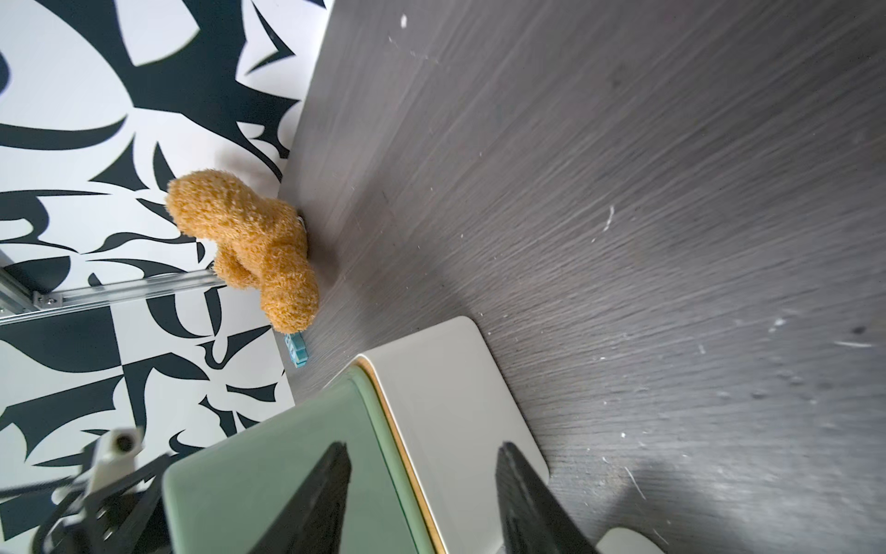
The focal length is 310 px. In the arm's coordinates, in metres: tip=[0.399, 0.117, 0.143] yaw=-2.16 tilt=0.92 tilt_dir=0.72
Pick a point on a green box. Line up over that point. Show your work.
Green box: at (267, 470)
Spot straight below the gripper: (609, 340)
Gap right in the image ≈ -0.081 m
Gap up in the image ≈ -0.048 m
Image right, in the arm's axes = (cos(yaw), sin(yaw)) = (cos(-2.16), sin(-2.16)) = (-0.556, -0.831)
Image up, in the arm's axes = (-sin(yaw), cos(yaw)) = (0.831, -0.556)
Move = gap right * image right + gap up * image up = -0.081 * (-0.556, -0.831) + (-0.048) * (0.831, -0.556) = (0.005, 0.094) m
New position = tip + move = (0.399, 0.117) + (0.005, 0.094) = (0.404, 0.211) m
Length of the move = sqrt(0.005^2 + 0.094^2) = 0.094 m
Lined up before the move (within 0.02 m)? 0.094 >= 0.02, so no
